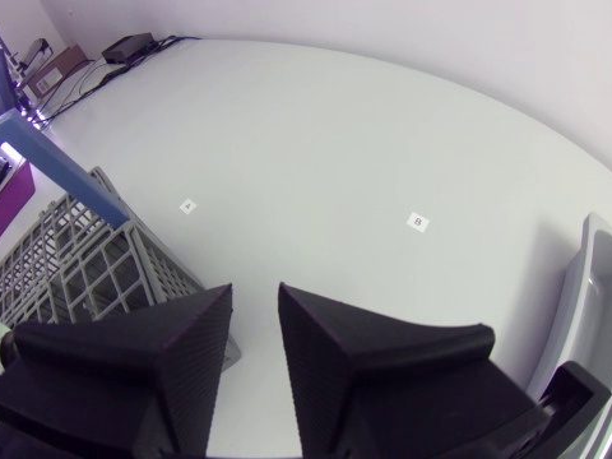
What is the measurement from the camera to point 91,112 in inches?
20.20

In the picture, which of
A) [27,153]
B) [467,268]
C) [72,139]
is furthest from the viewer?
[72,139]

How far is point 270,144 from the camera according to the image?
12.90 inches

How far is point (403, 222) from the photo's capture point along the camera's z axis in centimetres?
25.0

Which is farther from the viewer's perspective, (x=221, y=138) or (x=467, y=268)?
(x=221, y=138)

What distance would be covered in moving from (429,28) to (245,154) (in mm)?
329

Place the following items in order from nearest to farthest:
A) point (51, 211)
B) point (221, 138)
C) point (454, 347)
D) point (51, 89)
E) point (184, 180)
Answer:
point (454, 347) < point (51, 211) < point (184, 180) < point (221, 138) < point (51, 89)

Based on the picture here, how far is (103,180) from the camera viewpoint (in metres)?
0.16

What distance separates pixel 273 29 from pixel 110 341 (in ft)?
2.04

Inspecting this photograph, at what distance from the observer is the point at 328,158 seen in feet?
0.99

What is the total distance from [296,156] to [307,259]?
12.5 cm

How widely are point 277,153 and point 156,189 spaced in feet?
0.51

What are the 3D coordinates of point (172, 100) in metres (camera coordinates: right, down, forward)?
(-0.232, -0.232, 0.440)

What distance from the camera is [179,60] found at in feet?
1.82

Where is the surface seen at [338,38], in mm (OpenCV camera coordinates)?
(71, -335, 435)

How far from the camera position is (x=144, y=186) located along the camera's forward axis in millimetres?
327

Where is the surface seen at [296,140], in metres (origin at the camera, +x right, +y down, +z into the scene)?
(-0.009, -0.102, 0.325)

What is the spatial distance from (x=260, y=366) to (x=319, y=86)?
363 mm

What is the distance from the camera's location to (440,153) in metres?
0.29

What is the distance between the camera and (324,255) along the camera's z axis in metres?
0.24

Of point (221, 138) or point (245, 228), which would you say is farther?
point (221, 138)

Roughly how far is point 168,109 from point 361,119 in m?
0.32

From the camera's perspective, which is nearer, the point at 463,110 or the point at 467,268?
the point at 467,268
